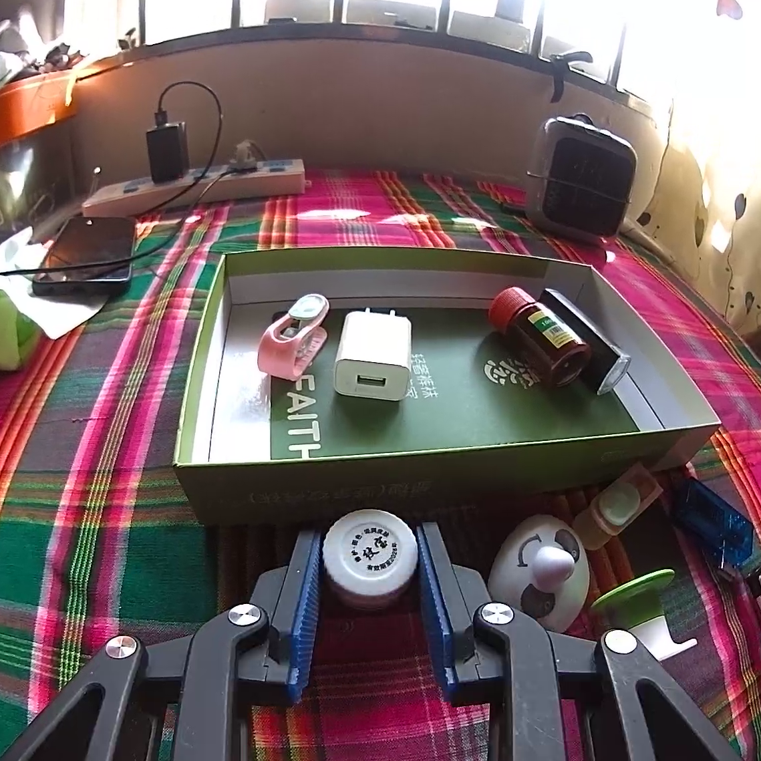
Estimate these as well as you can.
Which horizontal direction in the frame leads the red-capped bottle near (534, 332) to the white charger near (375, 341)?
left
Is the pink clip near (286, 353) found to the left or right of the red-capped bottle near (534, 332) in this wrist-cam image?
left
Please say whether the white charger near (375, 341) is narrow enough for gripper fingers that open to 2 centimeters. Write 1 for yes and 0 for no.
0
